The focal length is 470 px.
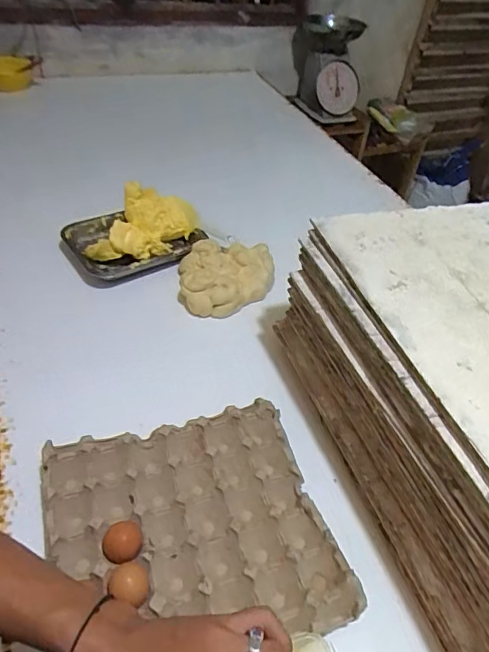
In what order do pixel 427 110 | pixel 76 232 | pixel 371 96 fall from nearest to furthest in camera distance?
1. pixel 76 232
2. pixel 371 96
3. pixel 427 110

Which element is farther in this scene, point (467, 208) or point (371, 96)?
point (371, 96)

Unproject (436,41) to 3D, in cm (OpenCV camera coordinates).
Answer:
(86.2, -127.6, 212.9)

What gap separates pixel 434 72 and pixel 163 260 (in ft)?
6.454

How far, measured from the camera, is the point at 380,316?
21.78 inches

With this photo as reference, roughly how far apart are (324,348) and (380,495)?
0.207m

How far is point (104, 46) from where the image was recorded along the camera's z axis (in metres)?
1.959

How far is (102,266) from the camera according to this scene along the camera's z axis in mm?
936

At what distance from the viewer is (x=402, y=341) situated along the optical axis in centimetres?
52.5

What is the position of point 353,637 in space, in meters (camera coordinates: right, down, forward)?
(0.129, 0.368, 0.560)

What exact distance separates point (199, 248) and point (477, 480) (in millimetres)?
648

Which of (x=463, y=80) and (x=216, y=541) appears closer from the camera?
(x=216, y=541)

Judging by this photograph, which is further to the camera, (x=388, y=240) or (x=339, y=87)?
(x=339, y=87)

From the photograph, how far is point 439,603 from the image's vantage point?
0.515m

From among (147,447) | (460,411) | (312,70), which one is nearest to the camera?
(460,411)

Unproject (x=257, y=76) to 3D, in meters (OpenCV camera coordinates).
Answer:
(0.056, -1.048, 1.999)

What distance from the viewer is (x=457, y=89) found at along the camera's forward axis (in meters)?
2.313

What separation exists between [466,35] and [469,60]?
0.184m

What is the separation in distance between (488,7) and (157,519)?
2.585 m

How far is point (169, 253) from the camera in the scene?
37.56 inches

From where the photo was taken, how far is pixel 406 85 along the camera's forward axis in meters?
2.175

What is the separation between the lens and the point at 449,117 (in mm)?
2389

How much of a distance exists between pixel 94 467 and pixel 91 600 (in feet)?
0.885
